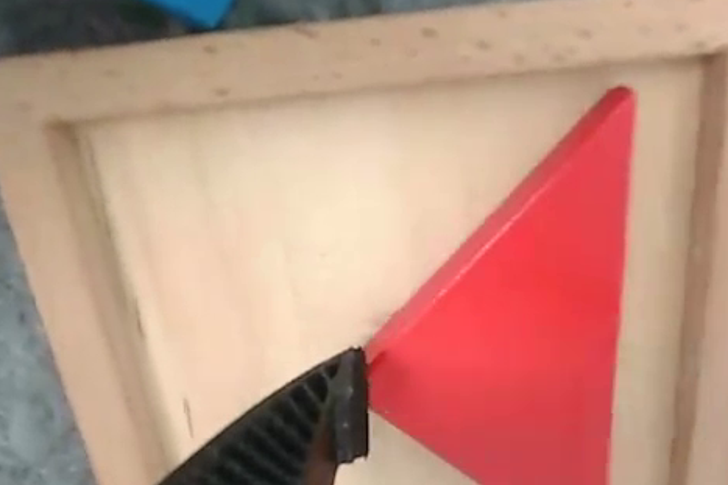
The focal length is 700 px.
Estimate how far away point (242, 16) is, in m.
0.107
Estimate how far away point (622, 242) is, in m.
0.115
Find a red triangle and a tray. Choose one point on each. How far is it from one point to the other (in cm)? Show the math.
Red triangle: at (527, 342), depth ≈ 12.0 cm
Tray: at (28, 201), depth ≈ 10.8 cm
Gap in the image plane ≈ 8.1 cm
Depth gap = 12.0 - 10.8 = 1.2 cm
Distance = sqrt(gap in the image plane^2 + depth gap^2) = sqrt(8.1^2 + 1.2^2) = 8.2 cm
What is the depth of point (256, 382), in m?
0.130
